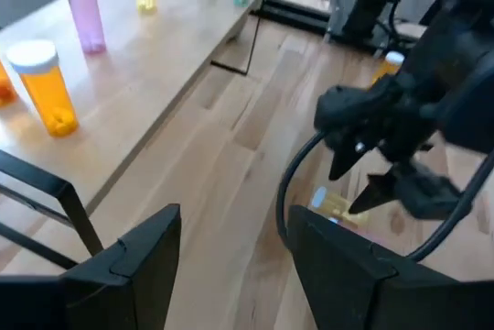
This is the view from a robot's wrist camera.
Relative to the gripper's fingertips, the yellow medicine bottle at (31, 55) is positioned 116 mm to the left, 58 mm up and 86 mm forward.
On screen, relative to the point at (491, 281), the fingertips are higher.
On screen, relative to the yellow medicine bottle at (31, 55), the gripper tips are lower.
